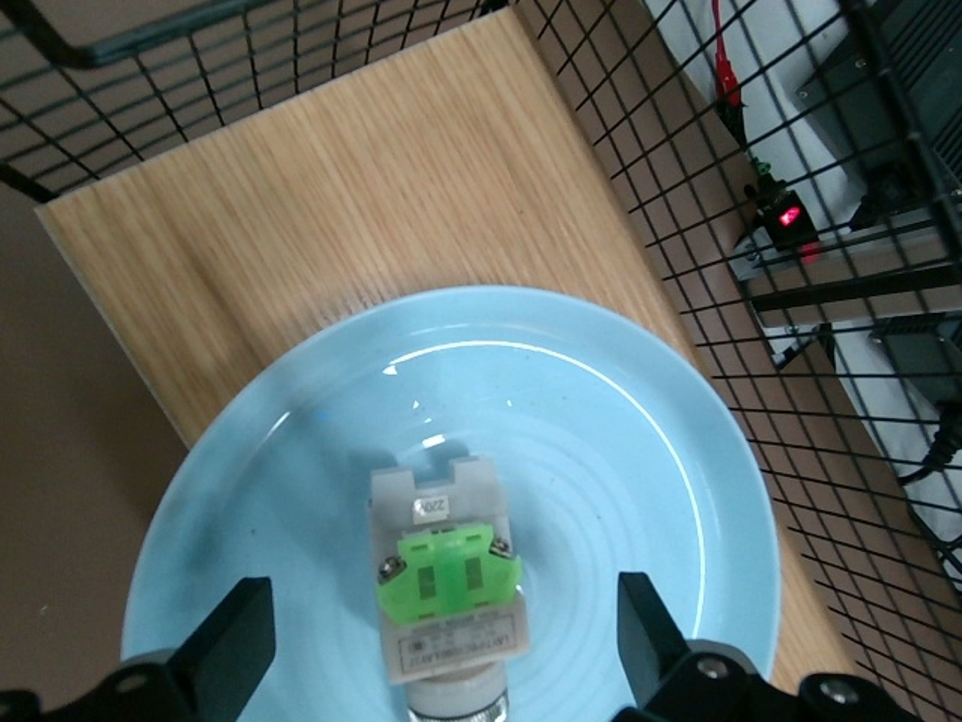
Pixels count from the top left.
In the wrist camera view, aligning the jaws with the pale blue plate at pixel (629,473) takes a move of 2.2 inches right and 1.0 inches up.
